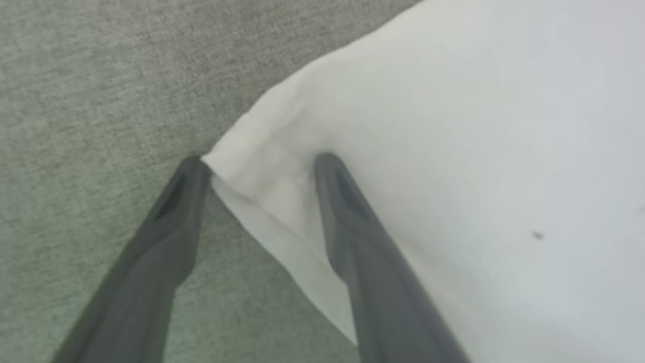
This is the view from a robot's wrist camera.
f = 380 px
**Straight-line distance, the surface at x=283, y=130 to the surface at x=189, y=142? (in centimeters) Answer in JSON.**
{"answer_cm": 2.4}

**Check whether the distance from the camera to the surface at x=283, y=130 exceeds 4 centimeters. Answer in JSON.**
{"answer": true}

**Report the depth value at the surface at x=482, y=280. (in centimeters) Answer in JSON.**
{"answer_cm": 10.8}

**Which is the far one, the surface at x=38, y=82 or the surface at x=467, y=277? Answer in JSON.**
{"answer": "surface at x=467, y=277"}

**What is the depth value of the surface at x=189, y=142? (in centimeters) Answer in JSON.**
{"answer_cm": 9.3}

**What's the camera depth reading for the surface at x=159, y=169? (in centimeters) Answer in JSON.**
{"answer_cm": 9.3}

